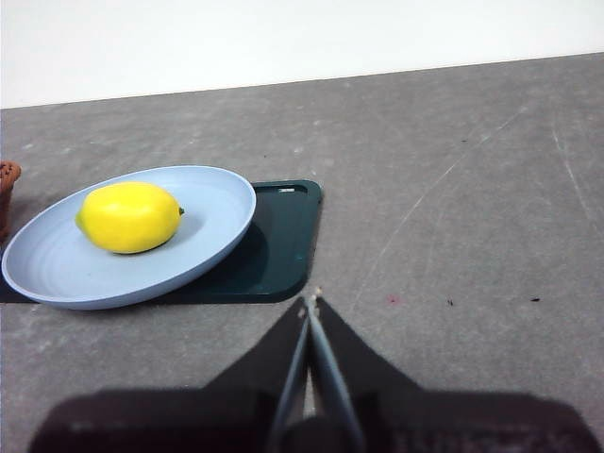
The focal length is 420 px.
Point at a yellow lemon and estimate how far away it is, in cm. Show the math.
Pixel: (127, 218)
Edge pixels: (128, 180), (128, 253)
Size in pixels = 253 - 180 = 73 px
Physical size ≈ 5.8 cm
Depth = focal length · physical size / size in pixels = 420 · 5.8 / 73 = 33.4 cm
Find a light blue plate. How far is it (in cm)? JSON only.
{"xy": [57, 268], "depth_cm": 34.2}
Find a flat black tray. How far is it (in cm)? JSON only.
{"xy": [275, 250], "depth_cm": 34.2}
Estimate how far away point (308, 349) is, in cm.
11.4
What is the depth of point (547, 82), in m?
0.588
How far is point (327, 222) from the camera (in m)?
0.374
